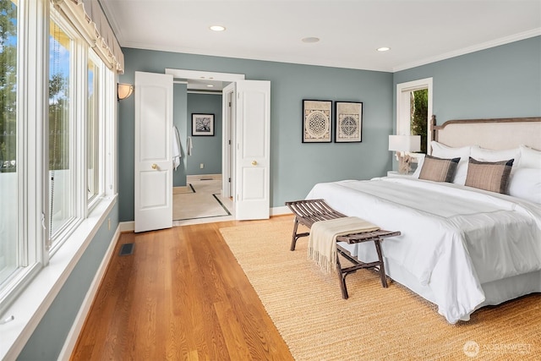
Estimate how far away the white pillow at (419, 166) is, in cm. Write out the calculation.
Opposite edges: (420, 153), (417, 178)
Real size ≈ 34.5 cm
Apparent size = √((420 − 417)² + (178 − 153)²) = 25 px
Focal length ≈ 320 px
Depth = focal length × real size ÷ apparent size = 320 × 34.5 ÷ 25 = 441.6 cm
